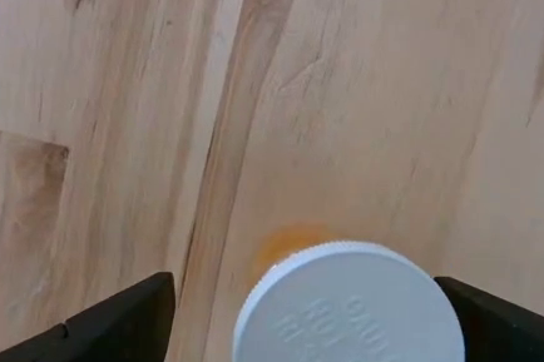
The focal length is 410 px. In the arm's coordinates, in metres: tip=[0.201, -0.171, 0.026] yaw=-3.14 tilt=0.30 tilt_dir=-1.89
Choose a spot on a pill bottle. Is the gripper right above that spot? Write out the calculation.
Pill bottle: at (347, 342)
Going straight down, the gripper lands at: (309, 297)
Error right in the picture ≈ 0.002 m
Error up in the picture ≈ -0.001 m
Picture right, in the arm's axes = (cos(yaw), sin(yaw)) = (cos(-3.14), sin(-3.14)) = (-1.000, -0.002)
Picture up, in the arm's axes = (-sin(yaw), cos(yaw)) = (0.002, -1.000)
Move = error right × picture right + error up × picture up = 0.002 × (-1.000, -0.002) + (-0.001) × (0.002, -1.000) = (-0.002, 0.001) m
Target = tip + move = (0.201, -0.171) + (-0.002, 0.001) = (0.199, -0.170) m
Length of the move = √((-0.002)² + 0.001²) = 0.002 m
Lined up (within 0.02 m)? 0.002 < 0.02, so yes
